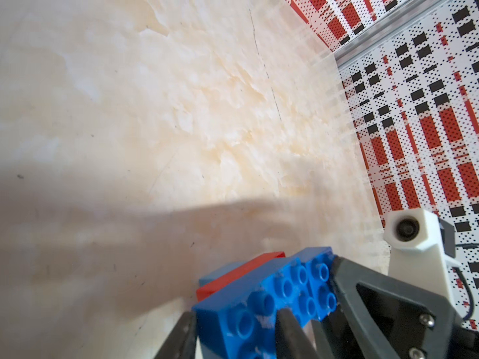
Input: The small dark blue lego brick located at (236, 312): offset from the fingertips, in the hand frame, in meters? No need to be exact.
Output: 0.00 m right, 0.01 m up, 0.00 m back.
